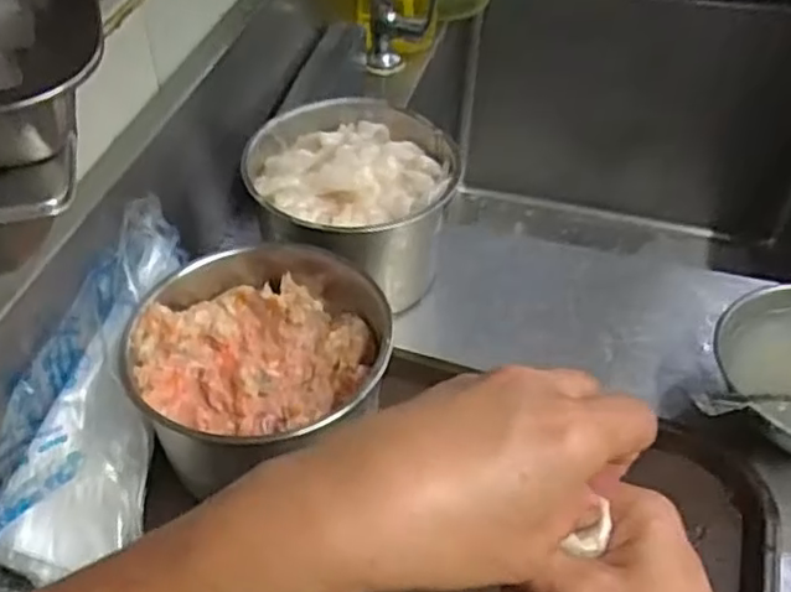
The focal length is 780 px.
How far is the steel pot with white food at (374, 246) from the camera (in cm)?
68.1
